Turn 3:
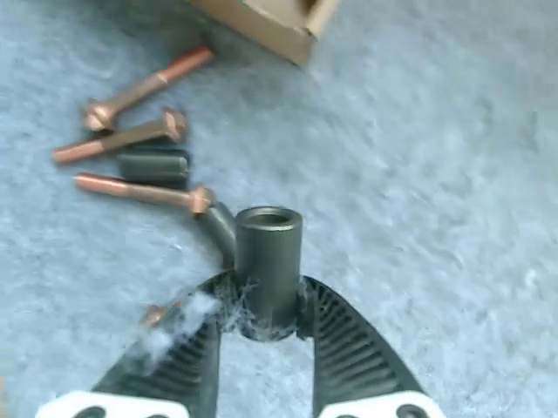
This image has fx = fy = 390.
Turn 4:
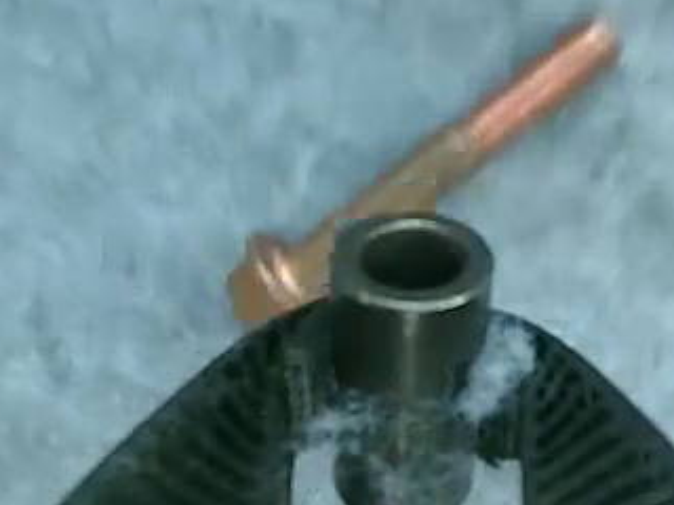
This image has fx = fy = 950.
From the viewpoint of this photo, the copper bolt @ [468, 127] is 5.9 in away.
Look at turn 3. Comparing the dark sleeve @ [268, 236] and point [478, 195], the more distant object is point [478, 195].
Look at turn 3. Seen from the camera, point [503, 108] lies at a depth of 8.6 in.
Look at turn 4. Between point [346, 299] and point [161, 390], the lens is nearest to point [346, 299].
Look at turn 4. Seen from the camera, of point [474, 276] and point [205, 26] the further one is point [205, 26].
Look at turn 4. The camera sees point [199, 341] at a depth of 7.0 in.
